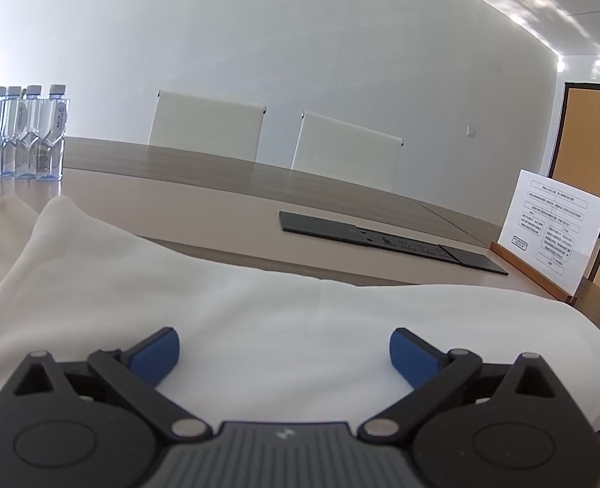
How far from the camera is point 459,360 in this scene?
0.089 m

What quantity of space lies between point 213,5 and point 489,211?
2.728 meters

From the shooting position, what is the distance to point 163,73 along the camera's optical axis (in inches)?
73.79

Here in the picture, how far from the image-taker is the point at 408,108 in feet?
7.189

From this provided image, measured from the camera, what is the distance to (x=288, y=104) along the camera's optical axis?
207.6cm

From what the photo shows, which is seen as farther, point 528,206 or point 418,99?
point 418,99

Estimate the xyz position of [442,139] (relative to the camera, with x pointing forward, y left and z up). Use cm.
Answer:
(230.4, -110.9, 80.8)

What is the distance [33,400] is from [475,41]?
3.021 meters

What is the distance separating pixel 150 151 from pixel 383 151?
81.3 cm

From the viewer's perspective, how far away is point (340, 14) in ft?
6.213

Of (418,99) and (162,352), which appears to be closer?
(162,352)

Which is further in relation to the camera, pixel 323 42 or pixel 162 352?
pixel 323 42

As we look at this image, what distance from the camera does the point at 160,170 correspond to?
2.093 feet

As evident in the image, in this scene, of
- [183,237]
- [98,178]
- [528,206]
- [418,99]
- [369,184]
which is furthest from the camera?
[418,99]

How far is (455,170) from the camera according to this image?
94.47 inches

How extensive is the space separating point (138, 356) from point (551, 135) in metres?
3.492

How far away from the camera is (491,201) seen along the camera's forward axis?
2.530 meters

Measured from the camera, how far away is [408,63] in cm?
207.2

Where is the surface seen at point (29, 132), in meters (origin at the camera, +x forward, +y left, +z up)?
(0.375, 0.432, 0.186)

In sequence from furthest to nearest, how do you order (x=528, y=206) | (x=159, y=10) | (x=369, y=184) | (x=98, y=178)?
(x=159, y=10)
(x=369, y=184)
(x=528, y=206)
(x=98, y=178)

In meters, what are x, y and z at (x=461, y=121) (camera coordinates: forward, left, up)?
(2.269, -1.285, 0.976)

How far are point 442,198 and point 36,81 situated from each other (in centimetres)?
335.6

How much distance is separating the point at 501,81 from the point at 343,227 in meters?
2.719
